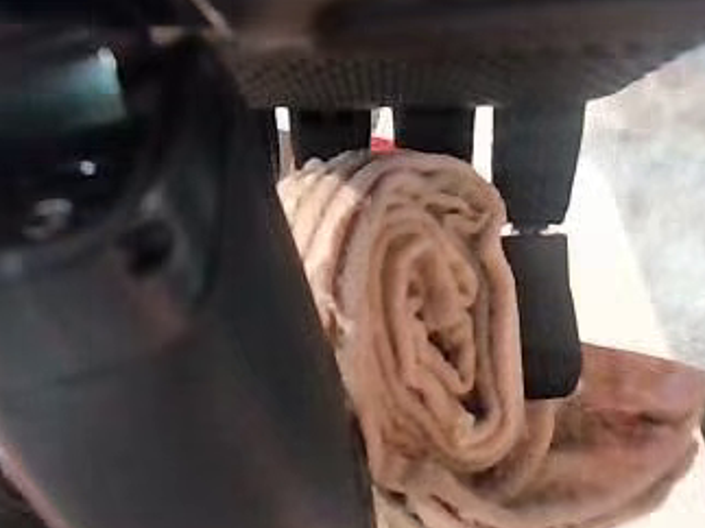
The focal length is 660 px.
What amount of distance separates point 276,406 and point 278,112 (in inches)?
1.74

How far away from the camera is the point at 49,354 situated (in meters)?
0.061

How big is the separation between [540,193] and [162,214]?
78 millimetres

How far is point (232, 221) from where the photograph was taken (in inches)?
2.68

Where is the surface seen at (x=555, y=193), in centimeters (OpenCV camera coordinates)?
(3.7, -1.3, 11.9)

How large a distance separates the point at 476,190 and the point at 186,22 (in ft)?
0.186

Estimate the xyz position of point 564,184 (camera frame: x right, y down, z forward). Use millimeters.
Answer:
(38, -14, 118)

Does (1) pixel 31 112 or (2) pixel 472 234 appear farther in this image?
(2) pixel 472 234

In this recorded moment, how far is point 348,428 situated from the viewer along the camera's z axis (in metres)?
0.092

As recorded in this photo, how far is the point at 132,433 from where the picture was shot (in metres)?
0.068

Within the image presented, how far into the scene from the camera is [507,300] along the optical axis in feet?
0.334

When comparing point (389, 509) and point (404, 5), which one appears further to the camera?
point (389, 509)

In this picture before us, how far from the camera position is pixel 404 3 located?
0.061m

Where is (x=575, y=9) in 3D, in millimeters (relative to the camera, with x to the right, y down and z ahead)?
(20, -23, 61)

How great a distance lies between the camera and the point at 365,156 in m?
0.107

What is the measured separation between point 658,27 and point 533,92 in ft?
0.060

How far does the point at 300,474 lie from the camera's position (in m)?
0.081

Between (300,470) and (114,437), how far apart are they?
23mm

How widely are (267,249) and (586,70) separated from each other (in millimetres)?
41

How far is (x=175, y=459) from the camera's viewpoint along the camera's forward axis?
0.234 ft
